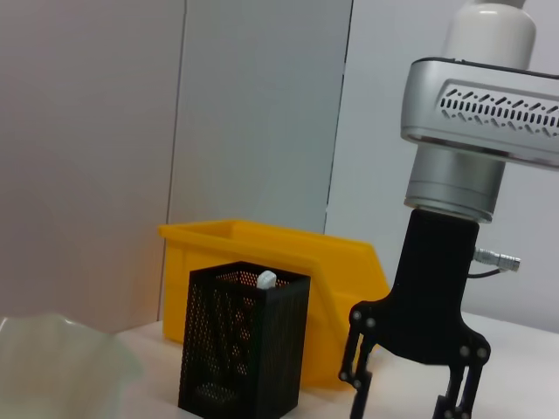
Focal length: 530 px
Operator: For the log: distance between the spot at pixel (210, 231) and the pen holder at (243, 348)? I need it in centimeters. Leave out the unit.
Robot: 24.2
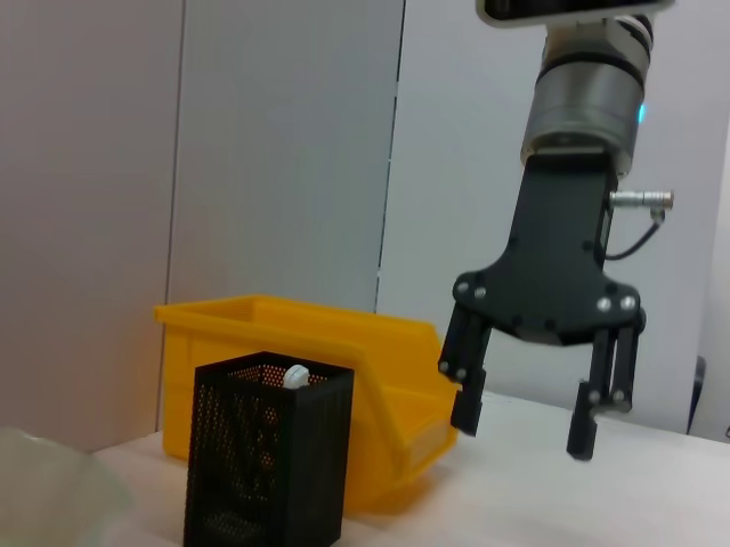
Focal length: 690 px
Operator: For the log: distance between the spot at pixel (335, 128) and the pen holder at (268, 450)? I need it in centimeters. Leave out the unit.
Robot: 50.7
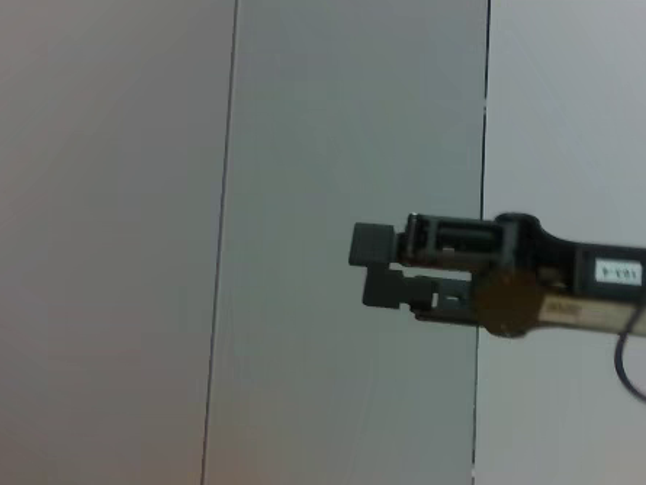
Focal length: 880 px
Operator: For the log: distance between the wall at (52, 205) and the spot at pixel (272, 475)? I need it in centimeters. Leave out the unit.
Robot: 27.2
